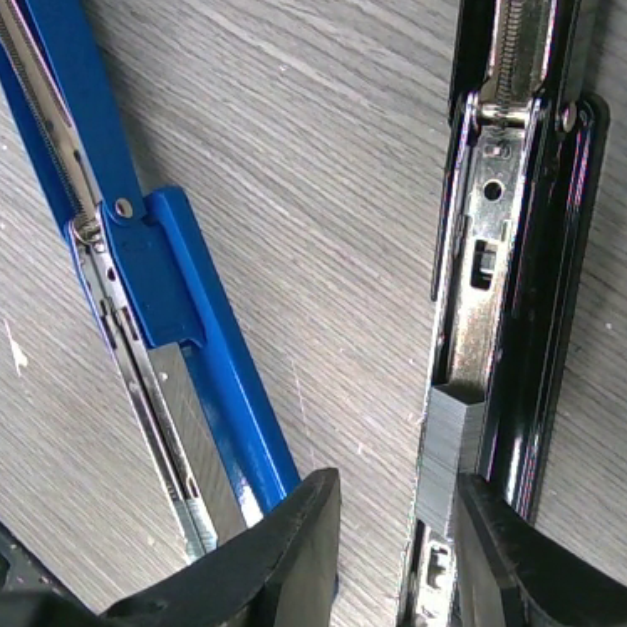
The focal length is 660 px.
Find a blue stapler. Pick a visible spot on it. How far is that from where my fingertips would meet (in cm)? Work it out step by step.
Where the fingertips would meet: at (395, 485), depth ≈ 14.9 cm
Blue stapler: at (148, 274), depth ≈ 19.9 cm
Ahead = object depth - fingertip depth = 19.9 - 14.9 = 5.0 cm
Right of the fingertips ≈ -7.6 cm
Down from the fingertips ≈ -5.8 cm
Straight-line distance = sqrt(ahead^2 + right^2 + down^2) = sqrt(5.0^2 + (-7.6)^2 + (-5.8)^2) = 10.8 cm
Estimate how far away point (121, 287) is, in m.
0.192
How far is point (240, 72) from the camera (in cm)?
18.7
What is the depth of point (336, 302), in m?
0.196
